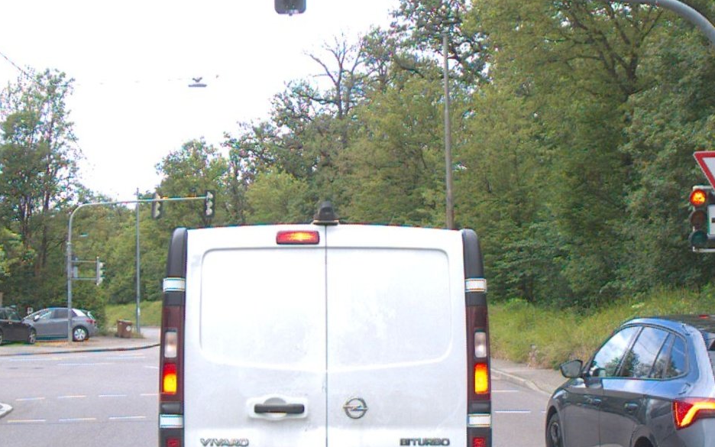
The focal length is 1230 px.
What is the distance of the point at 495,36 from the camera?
35.0 m

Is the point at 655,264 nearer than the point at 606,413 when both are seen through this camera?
No

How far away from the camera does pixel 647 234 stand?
29.3 m

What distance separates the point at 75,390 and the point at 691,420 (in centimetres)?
1672

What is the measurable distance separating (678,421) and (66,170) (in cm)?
6349

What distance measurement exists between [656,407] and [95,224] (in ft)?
207

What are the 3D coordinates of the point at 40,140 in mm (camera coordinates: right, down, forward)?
(-17834, -4422, 69383)

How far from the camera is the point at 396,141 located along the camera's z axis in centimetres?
6844

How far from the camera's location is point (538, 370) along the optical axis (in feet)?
84.6

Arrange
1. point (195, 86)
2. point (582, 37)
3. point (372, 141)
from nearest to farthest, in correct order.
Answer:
1. point (195, 86)
2. point (582, 37)
3. point (372, 141)

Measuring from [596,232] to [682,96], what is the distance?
9.19m

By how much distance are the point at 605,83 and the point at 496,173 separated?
814 centimetres

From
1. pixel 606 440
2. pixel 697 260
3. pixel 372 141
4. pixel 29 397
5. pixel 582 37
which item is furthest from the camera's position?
pixel 372 141

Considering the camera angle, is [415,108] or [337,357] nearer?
[337,357]

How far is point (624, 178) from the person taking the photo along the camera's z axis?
3475cm

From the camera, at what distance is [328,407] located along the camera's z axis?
648 centimetres

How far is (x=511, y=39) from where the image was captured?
34808mm

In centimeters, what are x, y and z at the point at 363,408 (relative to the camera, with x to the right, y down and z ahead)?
(3, 93, 647)

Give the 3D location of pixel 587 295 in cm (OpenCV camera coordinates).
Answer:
(733, 219, 3937)

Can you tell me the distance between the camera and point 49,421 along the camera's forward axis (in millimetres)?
16916

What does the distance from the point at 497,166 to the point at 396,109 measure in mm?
24316

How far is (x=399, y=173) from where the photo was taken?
69.5 meters

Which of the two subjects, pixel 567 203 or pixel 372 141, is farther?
pixel 372 141
